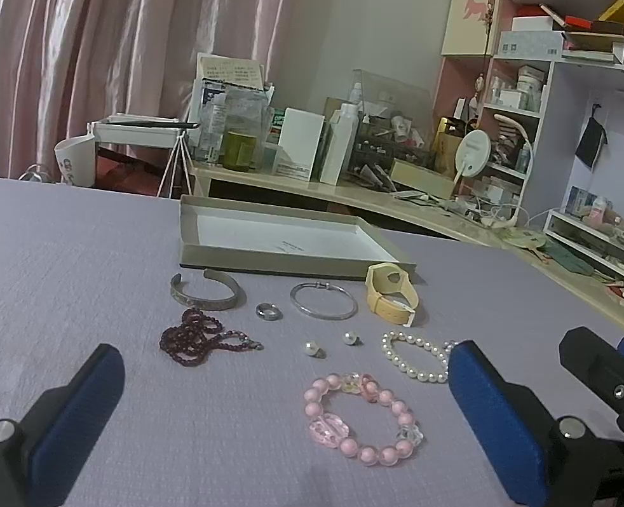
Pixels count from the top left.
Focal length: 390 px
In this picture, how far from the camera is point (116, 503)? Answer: around 14.7 cm
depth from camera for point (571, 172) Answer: around 109.4 cm
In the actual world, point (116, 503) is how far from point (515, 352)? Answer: around 40.2 cm
